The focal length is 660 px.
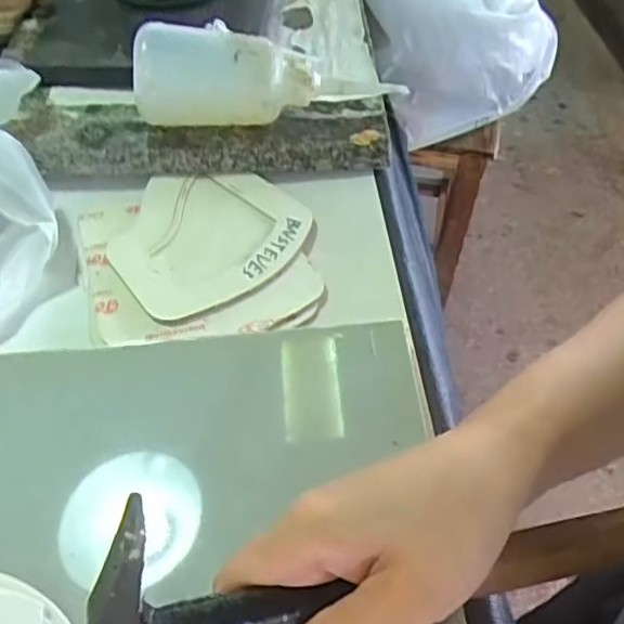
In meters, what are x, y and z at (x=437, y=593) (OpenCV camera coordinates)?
(0.041, 0.091, 0.216)

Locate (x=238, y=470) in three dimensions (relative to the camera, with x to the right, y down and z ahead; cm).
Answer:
(-3.4, 7.3, 30.5)

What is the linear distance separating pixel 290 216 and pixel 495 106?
0.556 meters

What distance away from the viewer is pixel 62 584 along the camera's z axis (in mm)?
280

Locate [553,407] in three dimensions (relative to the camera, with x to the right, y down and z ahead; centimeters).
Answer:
(9.0, 3.6, 24.7)

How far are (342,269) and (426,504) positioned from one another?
0.219m

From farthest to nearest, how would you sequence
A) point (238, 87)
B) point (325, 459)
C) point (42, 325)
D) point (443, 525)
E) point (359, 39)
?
point (359, 39) → point (238, 87) → point (42, 325) → point (325, 459) → point (443, 525)

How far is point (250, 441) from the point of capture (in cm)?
31.3

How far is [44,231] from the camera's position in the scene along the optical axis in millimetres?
402

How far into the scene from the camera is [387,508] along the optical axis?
222 millimetres

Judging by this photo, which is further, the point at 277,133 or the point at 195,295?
the point at 277,133

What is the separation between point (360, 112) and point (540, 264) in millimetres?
1050

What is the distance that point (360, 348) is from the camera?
350 millimetres

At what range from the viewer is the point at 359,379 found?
337 millimetres

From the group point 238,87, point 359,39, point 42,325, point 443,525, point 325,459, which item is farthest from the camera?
point 359,39

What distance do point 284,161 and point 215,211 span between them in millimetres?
64

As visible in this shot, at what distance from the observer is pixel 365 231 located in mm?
446

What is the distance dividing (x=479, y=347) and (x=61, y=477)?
1065mm

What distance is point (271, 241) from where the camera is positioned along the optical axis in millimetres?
427

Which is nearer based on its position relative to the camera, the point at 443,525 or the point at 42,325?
the point at 443,525

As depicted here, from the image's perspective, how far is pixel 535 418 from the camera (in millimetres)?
243

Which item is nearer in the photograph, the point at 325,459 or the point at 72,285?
the point at 325,459

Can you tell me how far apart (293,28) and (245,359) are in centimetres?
36.2
